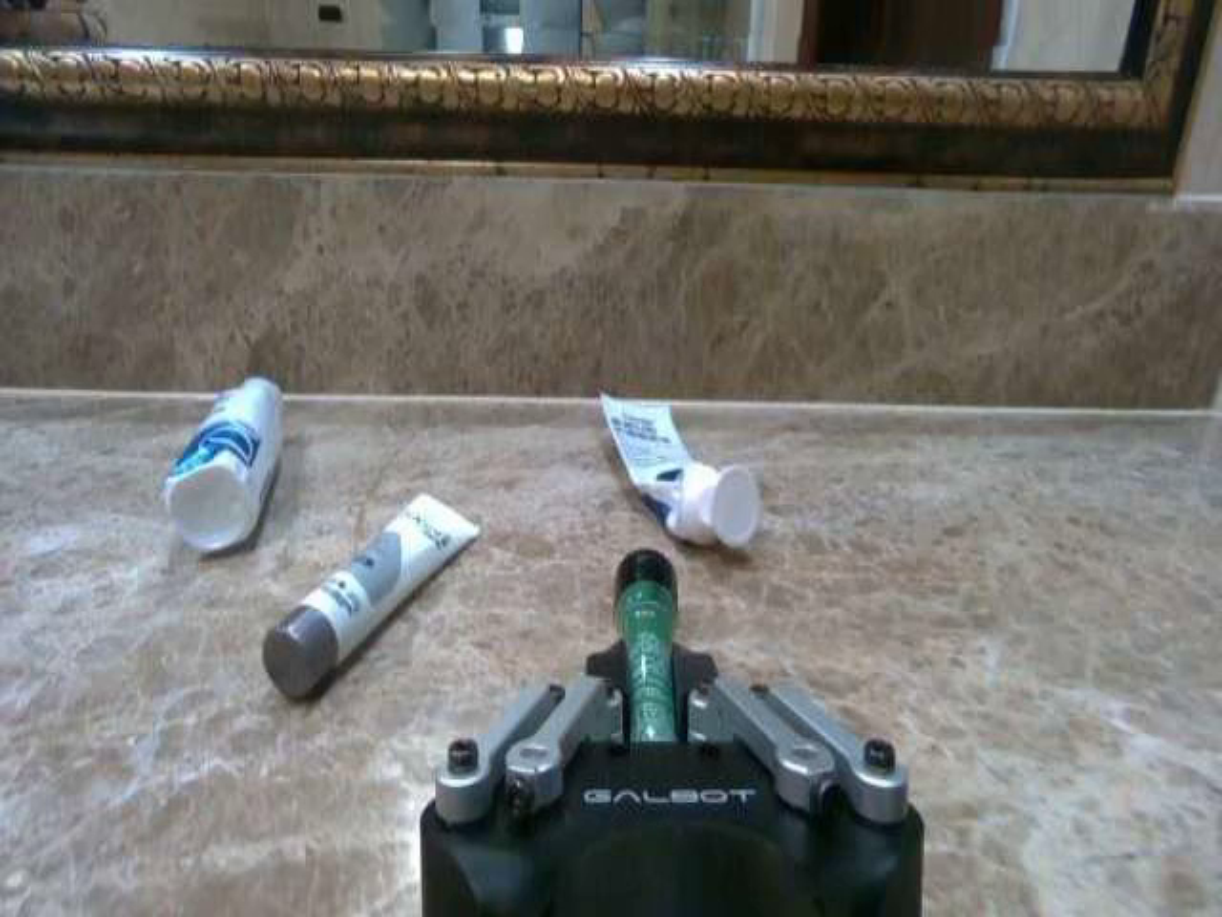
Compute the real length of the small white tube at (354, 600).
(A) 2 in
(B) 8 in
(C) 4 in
C
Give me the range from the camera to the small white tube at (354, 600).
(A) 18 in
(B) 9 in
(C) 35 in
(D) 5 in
B
